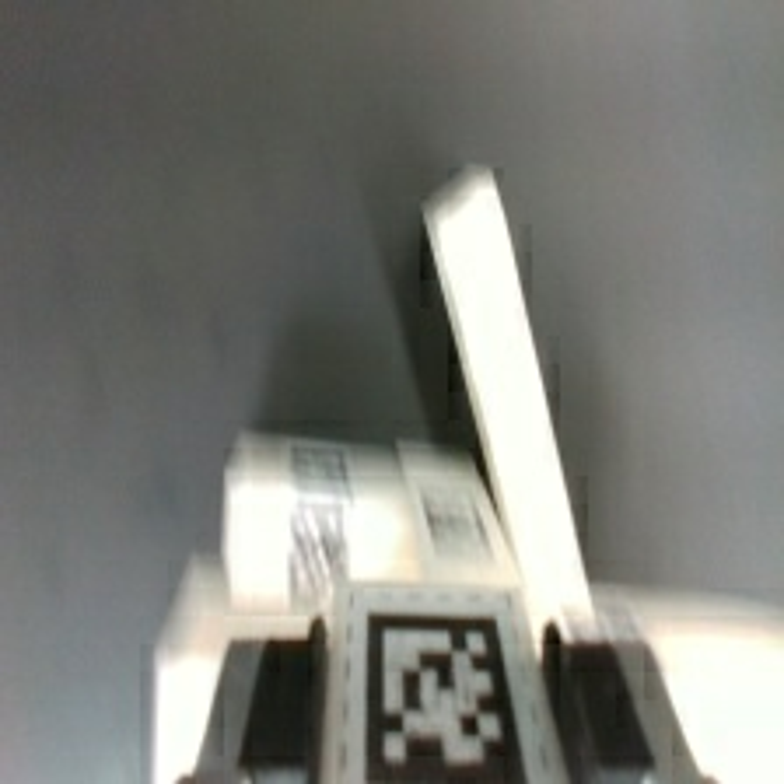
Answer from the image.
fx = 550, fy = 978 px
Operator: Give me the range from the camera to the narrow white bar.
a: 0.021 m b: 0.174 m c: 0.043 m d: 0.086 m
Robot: b
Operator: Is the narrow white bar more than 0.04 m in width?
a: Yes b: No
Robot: b
